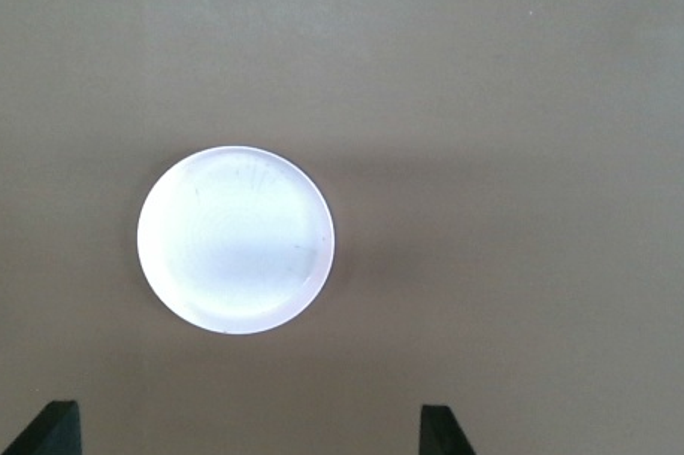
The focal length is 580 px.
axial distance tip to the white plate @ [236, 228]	396 millimeters
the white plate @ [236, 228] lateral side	Left
